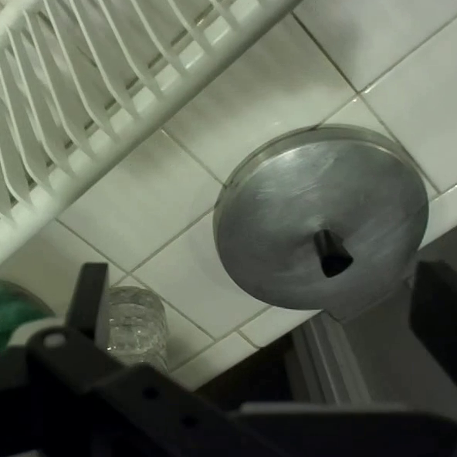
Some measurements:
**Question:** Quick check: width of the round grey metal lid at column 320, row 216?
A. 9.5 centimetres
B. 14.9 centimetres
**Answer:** B

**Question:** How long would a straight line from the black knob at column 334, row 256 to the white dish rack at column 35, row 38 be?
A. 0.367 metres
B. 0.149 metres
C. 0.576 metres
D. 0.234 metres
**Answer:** D

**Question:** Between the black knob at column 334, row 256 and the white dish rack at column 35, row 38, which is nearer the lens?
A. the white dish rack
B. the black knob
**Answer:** A

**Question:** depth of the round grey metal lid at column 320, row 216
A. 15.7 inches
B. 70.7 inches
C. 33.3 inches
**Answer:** A

